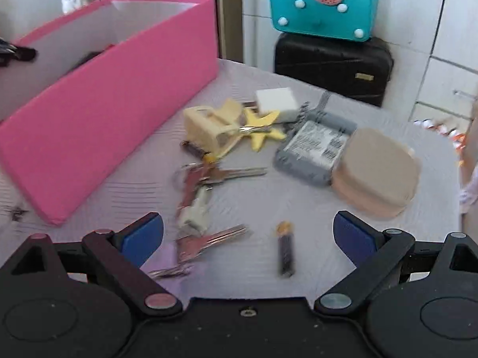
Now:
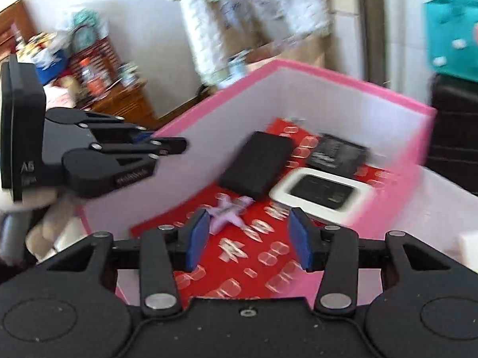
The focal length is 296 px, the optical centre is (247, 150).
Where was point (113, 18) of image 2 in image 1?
[0, 5]
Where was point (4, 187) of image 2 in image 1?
out of view
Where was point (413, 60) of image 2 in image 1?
[266, 29]
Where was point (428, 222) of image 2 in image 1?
[228, 93]
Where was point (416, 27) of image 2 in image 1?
out of view
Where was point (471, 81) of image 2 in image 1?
[314, 36]
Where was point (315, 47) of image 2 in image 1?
hidden
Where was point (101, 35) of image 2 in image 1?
out of view
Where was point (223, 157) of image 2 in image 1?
[66, 68]
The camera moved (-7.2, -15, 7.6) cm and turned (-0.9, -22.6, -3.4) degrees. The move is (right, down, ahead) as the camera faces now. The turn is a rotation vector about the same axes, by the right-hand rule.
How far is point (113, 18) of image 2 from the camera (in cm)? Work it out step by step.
In image 1: (0, 5)
Lens distortion: too large to triangulate
Estimated depth ≈ 122.7 cm
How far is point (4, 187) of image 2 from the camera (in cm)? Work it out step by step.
In image 1: out of view, so can't triangulate
Estimated depth ≈ 15.7 cm
